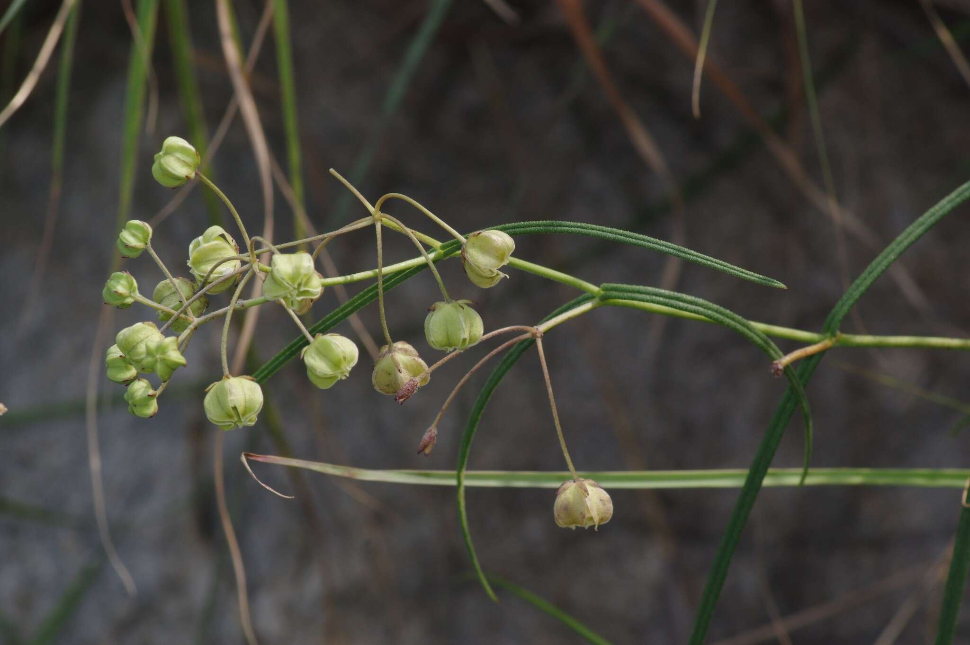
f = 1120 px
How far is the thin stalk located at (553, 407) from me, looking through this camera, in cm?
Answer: 15.6 centimeters
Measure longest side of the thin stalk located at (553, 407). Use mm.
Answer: 20 millimeters
